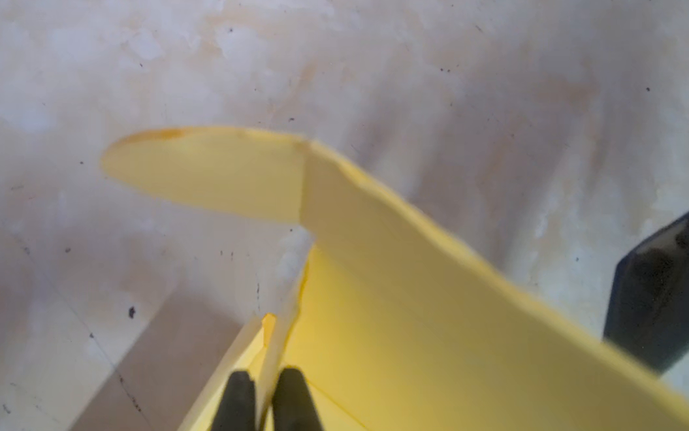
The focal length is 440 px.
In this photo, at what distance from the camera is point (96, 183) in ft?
0.607

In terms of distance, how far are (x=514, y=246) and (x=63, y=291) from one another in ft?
0.804

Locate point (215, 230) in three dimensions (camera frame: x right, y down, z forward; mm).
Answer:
(-62, 7, 207)

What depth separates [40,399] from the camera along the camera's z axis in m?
0.164

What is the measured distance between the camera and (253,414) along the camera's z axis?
0.085 metres

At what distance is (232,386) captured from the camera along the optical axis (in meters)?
0.091

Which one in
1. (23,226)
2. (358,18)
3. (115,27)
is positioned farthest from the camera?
(358,18)

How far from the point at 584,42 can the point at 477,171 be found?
0.541 feet

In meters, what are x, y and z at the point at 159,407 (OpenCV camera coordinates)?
(-0.078, 0.073, 0.184)

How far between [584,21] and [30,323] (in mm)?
422

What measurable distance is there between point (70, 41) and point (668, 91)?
44.5 centimetres

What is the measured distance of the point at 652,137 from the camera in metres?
0.377

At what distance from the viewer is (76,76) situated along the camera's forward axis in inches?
7.38

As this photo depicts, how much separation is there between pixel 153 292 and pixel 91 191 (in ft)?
0.168

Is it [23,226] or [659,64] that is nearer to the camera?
[23,226]

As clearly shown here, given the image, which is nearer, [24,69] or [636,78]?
[24,69]

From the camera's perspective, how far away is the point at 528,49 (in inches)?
13.27

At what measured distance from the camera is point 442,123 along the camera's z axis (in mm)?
285

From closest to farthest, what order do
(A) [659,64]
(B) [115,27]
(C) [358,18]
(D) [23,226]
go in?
(D) [23,226], (B) [115,27], (C) [358,18], (A) [659,64]

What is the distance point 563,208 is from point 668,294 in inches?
6.56

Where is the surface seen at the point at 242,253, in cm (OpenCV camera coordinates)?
(-5.0, 1.6, 21.2)

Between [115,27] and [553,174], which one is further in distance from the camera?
[553,174]

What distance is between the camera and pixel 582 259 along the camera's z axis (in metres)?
0.314
